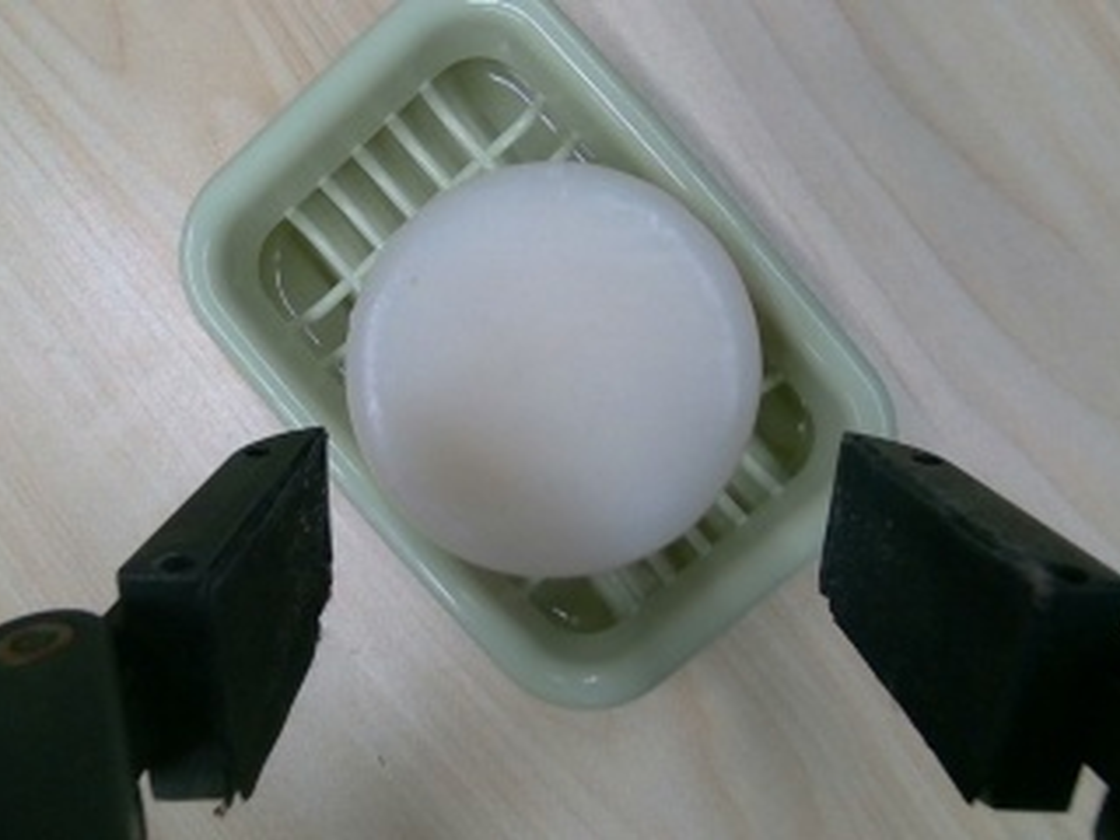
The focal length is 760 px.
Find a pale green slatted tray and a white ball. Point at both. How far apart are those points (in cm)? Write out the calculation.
Pale green slatted tray: pixel (474, 89), depth ≈ 14.3 cm
White ball: pixel (551, 362), depth ≈ 11.7 cm
Difference in the image plane ≈ 5.5 cm
Depth difference = 14.3 − 11.7 = 2.6 cm
Straight-line distance = √(difference in the image plane² + depth difference²) = √(5.5² + 2.6²) = 6.1 cm
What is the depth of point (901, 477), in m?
0.084
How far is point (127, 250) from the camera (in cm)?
17.2
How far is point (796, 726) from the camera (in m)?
0.168
